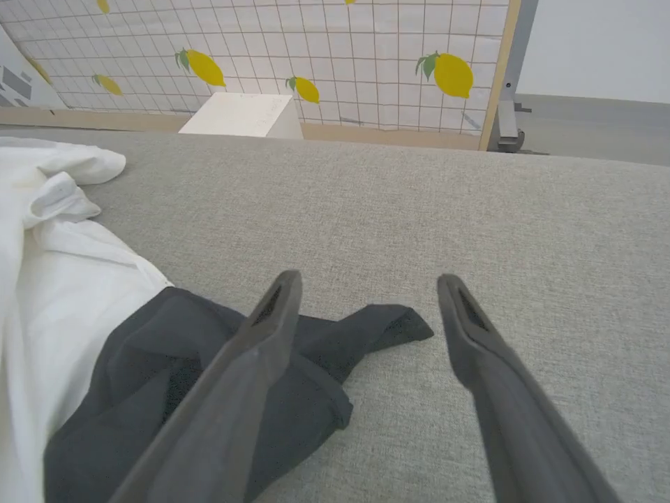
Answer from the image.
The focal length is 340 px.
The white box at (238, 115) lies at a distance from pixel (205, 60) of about 161 millimetres.
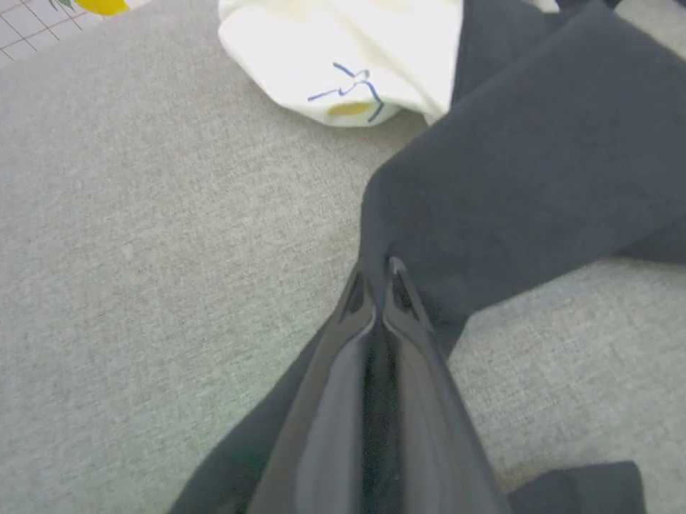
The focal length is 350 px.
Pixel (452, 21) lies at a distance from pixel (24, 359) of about 217 millimetres.
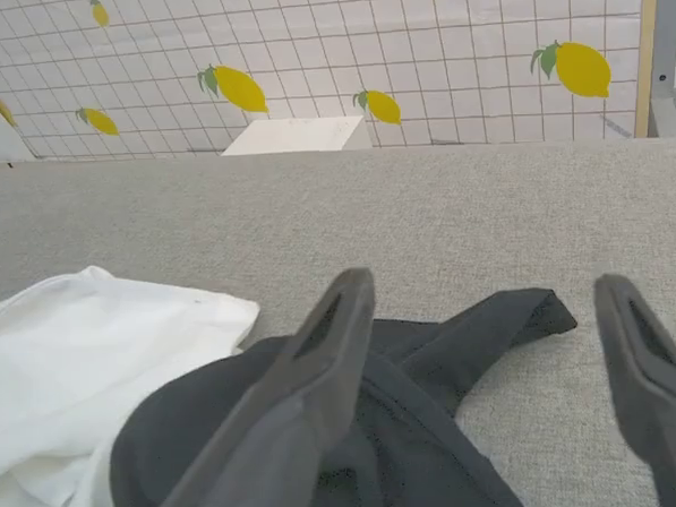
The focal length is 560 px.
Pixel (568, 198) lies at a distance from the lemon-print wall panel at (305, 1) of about 689 millimetres.
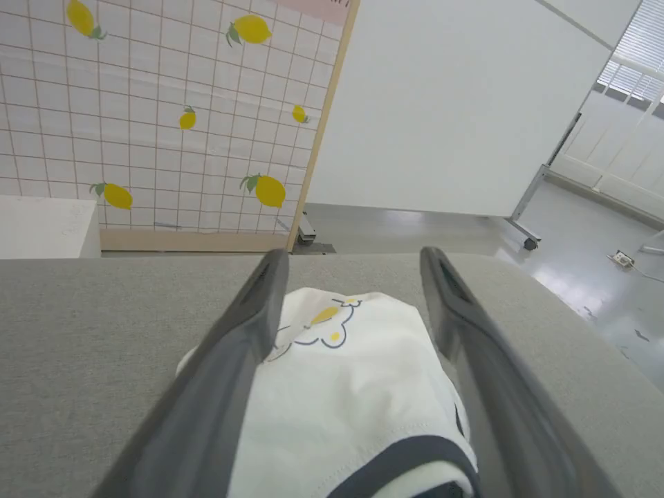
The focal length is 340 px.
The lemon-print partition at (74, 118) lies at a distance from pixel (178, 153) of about 191 millimetres.
